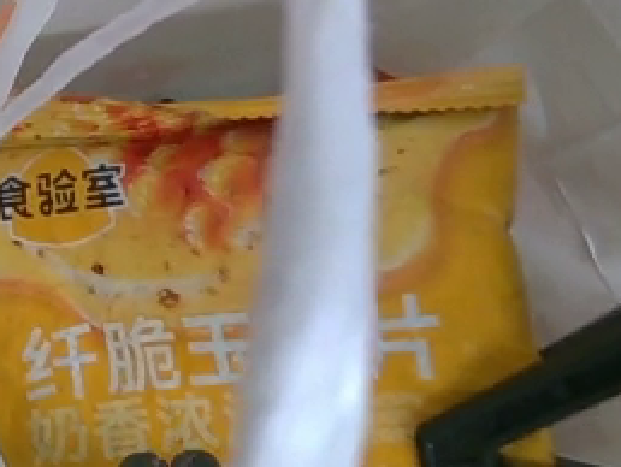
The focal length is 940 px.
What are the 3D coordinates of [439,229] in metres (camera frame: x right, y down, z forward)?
(0.029, -0.001, 0.230)

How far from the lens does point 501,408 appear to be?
0.178 metres

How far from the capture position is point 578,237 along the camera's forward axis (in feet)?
0.920

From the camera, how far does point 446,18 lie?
0.261 metres

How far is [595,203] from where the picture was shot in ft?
0.912

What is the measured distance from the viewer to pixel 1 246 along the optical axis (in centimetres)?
19.5

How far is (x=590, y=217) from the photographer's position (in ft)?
0.915

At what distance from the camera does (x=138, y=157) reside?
0.207 meters

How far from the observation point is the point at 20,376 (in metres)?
0.191

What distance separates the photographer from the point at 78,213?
20.2 cm
